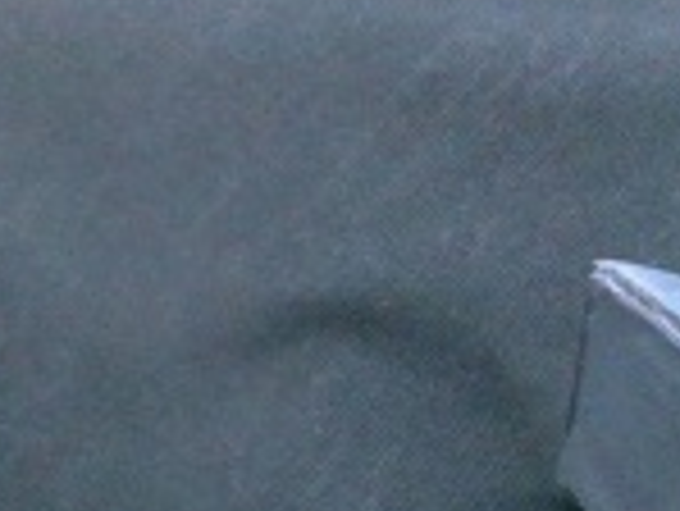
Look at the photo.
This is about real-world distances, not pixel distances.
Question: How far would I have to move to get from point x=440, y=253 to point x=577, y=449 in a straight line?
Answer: 4.0 cm.

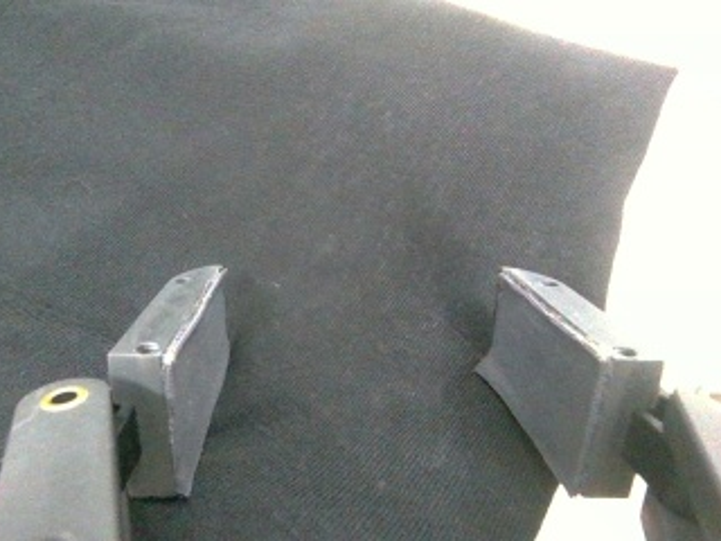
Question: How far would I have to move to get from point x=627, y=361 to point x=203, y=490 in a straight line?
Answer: 7.3 cm.

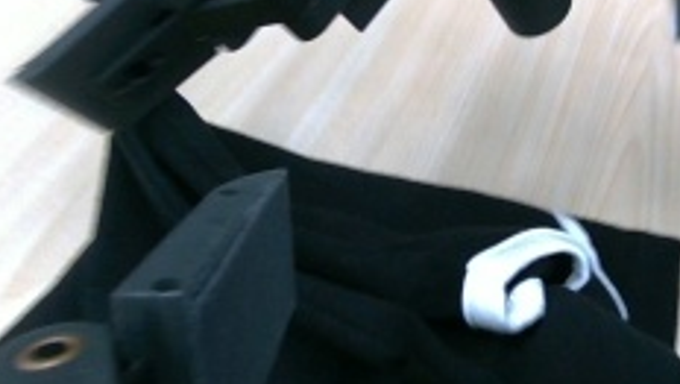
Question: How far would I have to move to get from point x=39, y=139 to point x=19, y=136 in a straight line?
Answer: 0.8 cm.

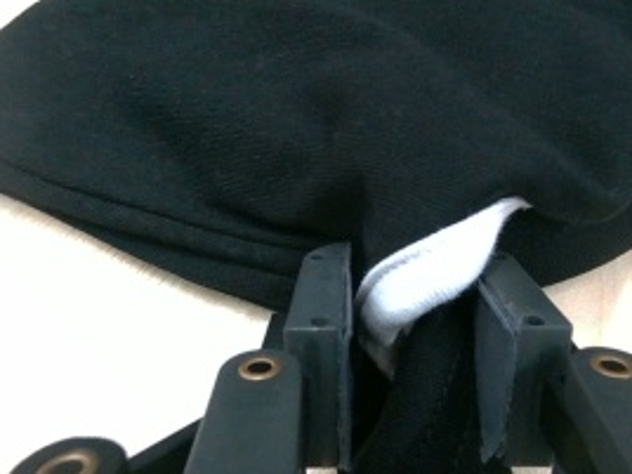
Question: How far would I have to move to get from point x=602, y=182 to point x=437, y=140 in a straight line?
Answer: 4.3 cm.

